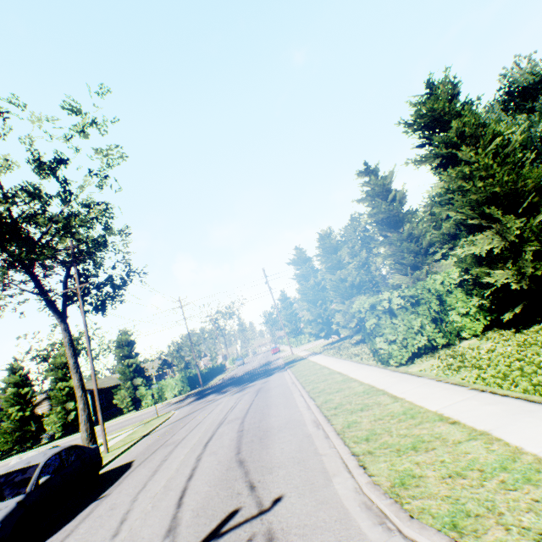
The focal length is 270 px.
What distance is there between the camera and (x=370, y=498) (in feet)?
12.5

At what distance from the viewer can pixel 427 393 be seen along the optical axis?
6.57 metres

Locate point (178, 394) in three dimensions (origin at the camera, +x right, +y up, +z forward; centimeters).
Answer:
(-1157, -1537, 3381)

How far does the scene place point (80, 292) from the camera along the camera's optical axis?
15.5 m

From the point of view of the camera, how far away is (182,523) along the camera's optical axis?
4883mm

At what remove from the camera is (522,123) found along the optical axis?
44688 millimetres

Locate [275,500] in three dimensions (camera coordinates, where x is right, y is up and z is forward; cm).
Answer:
(8, -388, 458)

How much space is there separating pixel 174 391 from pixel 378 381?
103 ft

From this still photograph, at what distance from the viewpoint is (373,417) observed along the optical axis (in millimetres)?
6285

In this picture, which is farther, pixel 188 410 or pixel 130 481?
pixel 188 410

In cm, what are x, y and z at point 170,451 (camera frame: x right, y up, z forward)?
(-369, -664, 995)

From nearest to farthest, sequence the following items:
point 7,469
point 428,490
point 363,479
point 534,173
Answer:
point 428,490 < point 363,479 < point 7,469 < point 534,173

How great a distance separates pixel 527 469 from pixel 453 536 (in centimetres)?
134

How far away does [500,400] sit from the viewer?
5016mm

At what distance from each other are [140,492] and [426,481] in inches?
281

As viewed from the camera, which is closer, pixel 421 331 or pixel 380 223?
pixel 421 331

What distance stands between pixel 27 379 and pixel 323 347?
39373 millimetres

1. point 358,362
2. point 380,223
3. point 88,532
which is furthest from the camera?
point 380,223

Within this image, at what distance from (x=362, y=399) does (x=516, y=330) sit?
633 cm

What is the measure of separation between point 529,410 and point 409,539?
122 inches

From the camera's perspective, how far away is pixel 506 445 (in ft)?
12.3

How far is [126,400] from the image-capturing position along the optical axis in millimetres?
33406

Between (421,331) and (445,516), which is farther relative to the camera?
(421,331)
